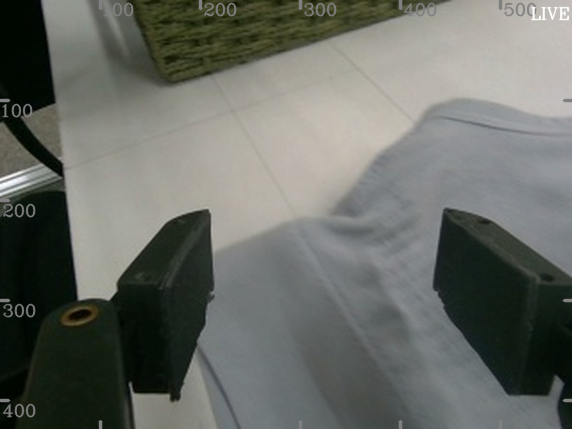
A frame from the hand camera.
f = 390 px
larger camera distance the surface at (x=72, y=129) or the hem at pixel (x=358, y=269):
The surface at (x=72, y=129).
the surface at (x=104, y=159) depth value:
23 centimeters.
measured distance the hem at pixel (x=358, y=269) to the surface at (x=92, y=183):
16 centimeters.
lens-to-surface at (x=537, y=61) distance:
26 centimeters.
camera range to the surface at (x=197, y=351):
16 centimeters.
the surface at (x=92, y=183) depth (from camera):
22 centimeters.
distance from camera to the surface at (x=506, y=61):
26 centimeters.
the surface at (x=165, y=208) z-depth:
21 centimeters.
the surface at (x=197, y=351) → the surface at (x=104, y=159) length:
14 centimeters.
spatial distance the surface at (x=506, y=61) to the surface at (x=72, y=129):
29 centimeters.
